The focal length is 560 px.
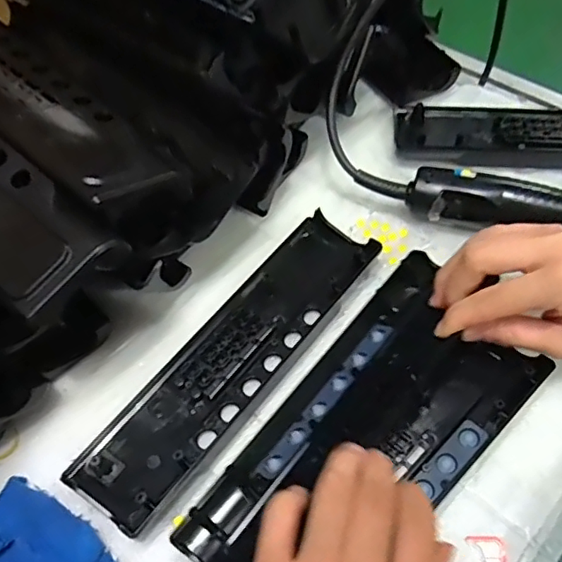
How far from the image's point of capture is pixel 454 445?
1.035 feet

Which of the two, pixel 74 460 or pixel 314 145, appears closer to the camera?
pixel 74 460

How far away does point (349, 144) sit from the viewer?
1.633ft

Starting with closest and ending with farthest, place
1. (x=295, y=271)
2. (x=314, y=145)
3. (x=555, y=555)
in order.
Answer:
(x=555, y=555) → (x=295, y=271) → (x=314, y=145)

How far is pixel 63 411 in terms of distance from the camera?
370 mm

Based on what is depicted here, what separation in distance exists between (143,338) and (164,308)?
0.03m

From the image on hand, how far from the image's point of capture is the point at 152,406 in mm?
358

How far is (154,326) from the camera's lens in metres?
0.40

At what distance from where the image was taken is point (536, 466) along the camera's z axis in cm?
30.9

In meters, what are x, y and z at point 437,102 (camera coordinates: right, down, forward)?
(0.140, -0.152, 0.510)

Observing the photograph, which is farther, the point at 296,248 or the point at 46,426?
the point at 296,248

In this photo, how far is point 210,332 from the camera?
38.4cm

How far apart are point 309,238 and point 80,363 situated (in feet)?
0.60

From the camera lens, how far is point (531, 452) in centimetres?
31.4

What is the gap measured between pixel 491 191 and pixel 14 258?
0.30 meters

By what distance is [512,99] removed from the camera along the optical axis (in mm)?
503

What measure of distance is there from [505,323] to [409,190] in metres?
0.13

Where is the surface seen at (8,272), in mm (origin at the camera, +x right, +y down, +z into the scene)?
(-142, -1, 315)

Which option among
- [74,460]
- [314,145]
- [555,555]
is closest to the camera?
[555,555]

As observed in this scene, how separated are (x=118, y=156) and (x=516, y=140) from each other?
1.024ft

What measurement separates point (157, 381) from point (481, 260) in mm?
219

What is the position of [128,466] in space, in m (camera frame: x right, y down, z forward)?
(-0.092, 0.114, 0.334)

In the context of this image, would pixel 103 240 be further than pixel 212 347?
No
